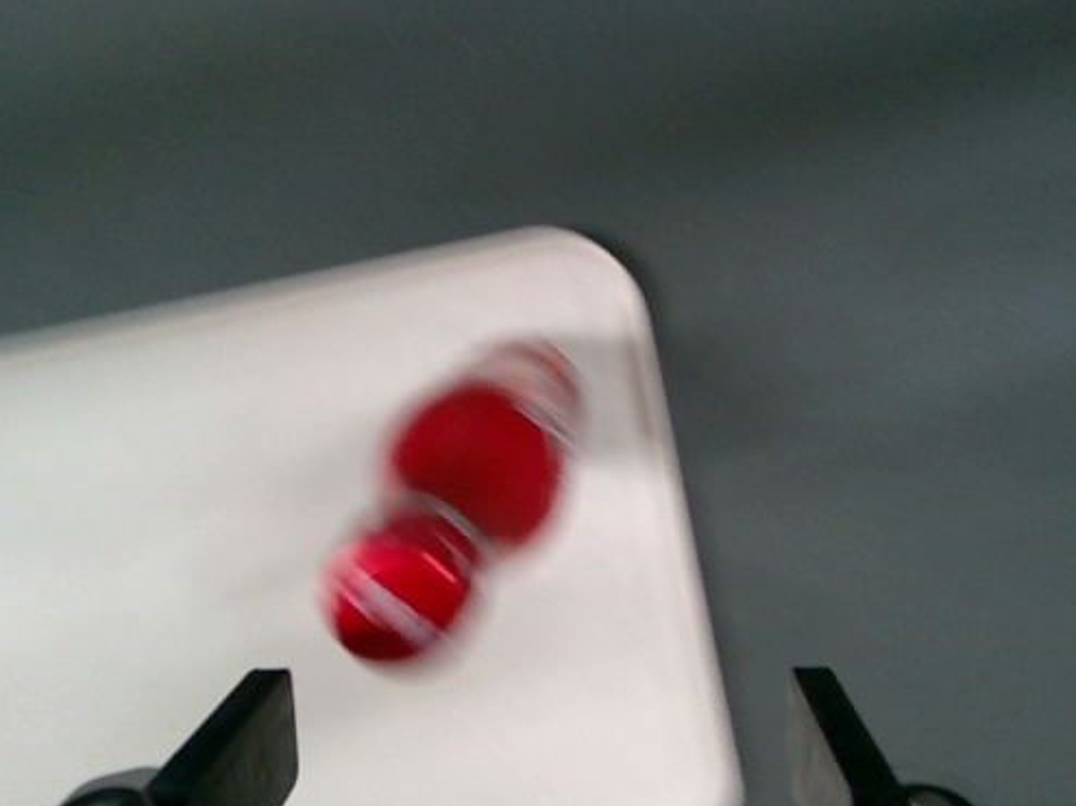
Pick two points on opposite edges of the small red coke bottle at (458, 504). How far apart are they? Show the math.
Physical size ≈ 4.2 cm
Edge pixels: (390, 442), (509, 550)
Size in pixels = √((509 - 390)² + (550 - 442)²) = 161 px
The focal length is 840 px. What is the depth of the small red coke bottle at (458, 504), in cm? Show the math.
Depth = focal length · physical size / size in pixels = 840 · 4.2 / 161 = 21.9 cm
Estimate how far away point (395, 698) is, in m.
0.34
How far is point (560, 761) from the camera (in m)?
0.35
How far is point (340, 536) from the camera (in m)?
0.33
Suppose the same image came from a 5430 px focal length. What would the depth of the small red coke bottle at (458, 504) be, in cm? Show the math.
Depth = focal length · physical size / size in pixels = 5430 · 4.2 / 161 = 141.7 cm
